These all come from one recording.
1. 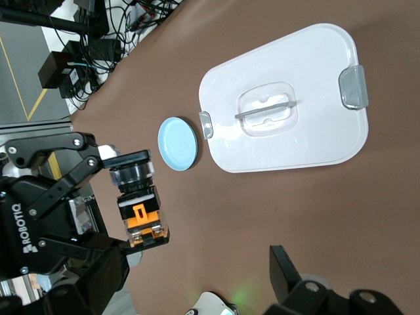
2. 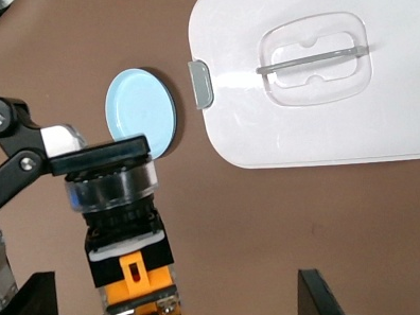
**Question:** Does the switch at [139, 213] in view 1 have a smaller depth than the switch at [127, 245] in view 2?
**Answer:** nope

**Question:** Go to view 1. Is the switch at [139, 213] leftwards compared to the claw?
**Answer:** yep

